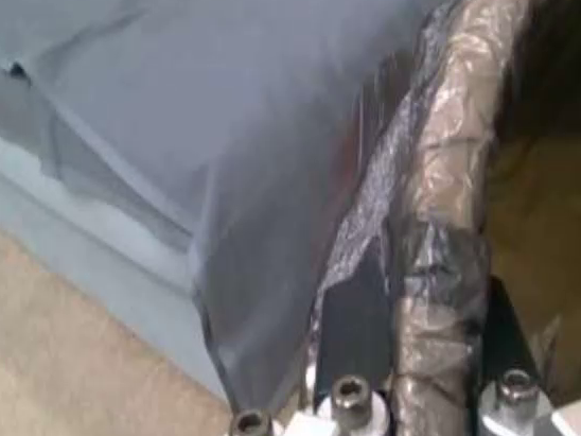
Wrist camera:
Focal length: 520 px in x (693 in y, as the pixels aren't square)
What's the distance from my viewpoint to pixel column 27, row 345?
Close to 0.708 m.
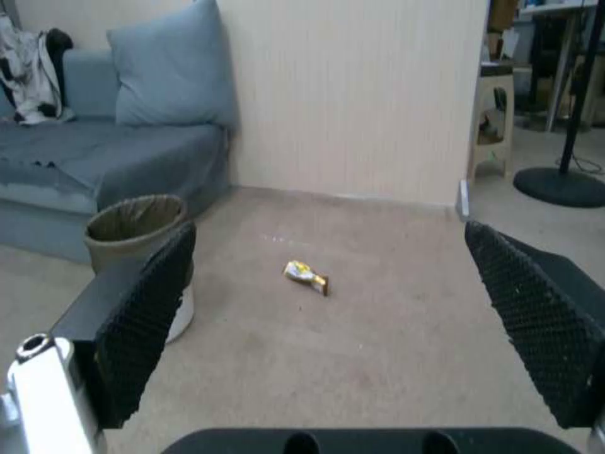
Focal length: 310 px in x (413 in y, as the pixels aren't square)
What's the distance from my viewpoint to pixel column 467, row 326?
Close to 0.866 m.
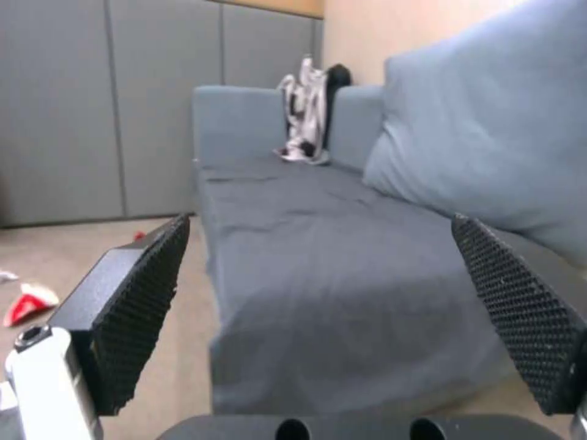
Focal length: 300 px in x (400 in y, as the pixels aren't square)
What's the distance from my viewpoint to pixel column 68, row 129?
Close to 1.464 m.
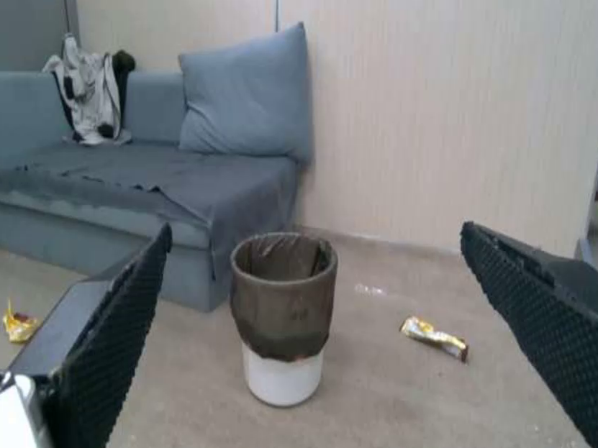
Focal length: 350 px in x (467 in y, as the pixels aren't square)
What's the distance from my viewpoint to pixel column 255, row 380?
Close to 0.853 m.
